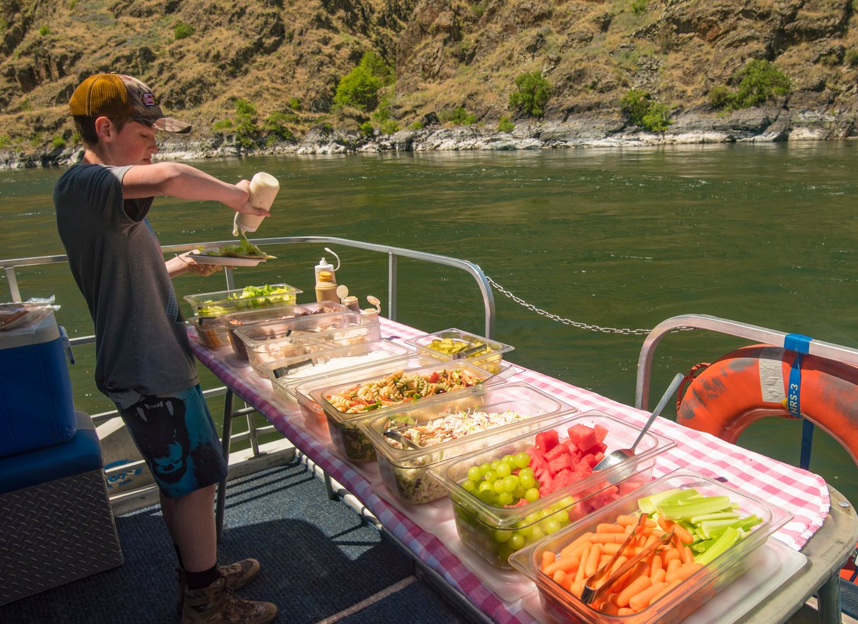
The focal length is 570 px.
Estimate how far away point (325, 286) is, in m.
3.105
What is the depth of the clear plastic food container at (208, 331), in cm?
257.4
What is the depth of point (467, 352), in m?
2.045
